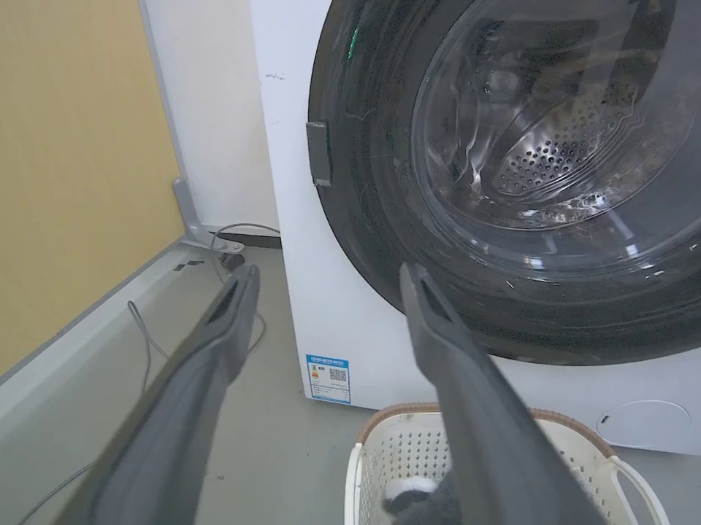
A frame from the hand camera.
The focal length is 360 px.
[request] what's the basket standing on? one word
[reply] Floor
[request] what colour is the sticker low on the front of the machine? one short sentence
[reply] The sticker is blue and white.
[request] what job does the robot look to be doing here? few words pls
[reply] Handling laundry at a washing machine
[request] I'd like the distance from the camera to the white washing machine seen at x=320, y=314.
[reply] 513 millimeters
